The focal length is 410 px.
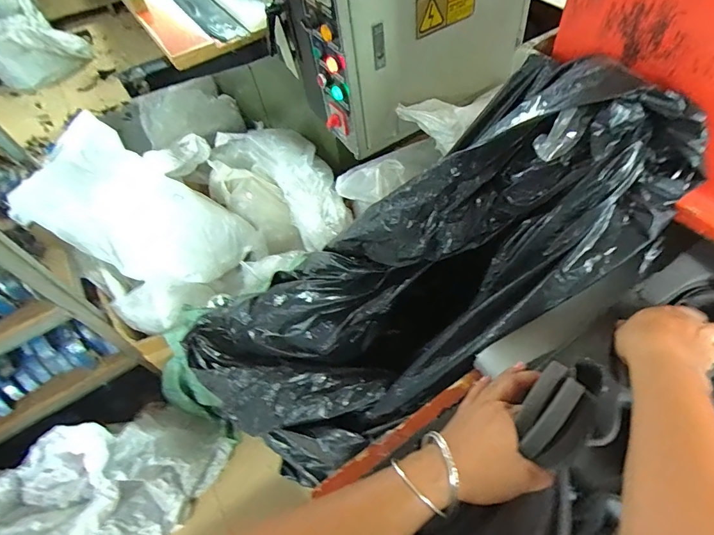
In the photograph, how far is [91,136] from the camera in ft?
3.849

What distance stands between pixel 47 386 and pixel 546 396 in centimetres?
129.4

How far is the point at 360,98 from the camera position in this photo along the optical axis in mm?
867

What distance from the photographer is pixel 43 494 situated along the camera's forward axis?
1155 mm

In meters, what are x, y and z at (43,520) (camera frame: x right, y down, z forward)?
(-0.782, 0.639, 1.127)

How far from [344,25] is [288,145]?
56.8 centimetres

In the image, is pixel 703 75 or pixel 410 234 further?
pixel 410 234

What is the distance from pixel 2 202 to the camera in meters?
1.120

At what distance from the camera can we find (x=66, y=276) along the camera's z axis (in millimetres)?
1181

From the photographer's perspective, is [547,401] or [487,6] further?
[487,6]

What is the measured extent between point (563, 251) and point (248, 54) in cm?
100.5

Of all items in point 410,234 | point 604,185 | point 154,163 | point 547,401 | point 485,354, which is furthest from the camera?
point 154,163

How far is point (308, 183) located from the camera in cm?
118.1

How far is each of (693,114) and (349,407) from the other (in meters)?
0.604

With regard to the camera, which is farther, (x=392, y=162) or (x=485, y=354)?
(x=392, y=162)

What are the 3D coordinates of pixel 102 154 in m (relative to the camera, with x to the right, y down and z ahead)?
(-0.700, -0.315, 1.224)

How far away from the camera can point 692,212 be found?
1.368 feet

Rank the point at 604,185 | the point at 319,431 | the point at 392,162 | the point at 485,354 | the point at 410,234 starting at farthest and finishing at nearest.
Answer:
the point at 392,162 → the point at 319,431 → the point at 410,234 → the point at 485,354 → the point at 604,185

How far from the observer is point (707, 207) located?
403mm

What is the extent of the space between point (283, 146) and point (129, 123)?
4.250 ft

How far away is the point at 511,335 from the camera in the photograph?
509 millimetres

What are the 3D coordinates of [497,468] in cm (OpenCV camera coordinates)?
(11.8, 16.9, 33.6)

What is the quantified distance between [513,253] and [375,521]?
1.090ft
